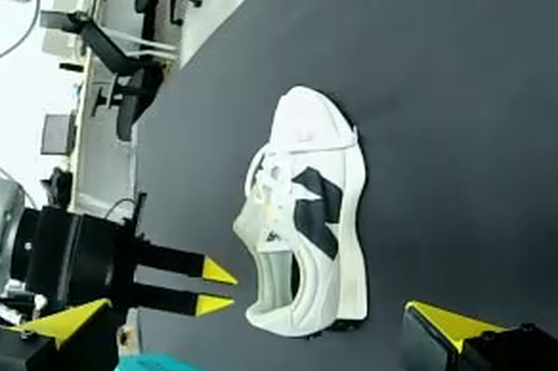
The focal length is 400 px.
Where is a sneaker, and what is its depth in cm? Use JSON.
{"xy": [295, 224], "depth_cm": 40.2}
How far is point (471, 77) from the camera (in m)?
0.34
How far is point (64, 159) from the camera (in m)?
3.14
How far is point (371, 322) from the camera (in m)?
0.40
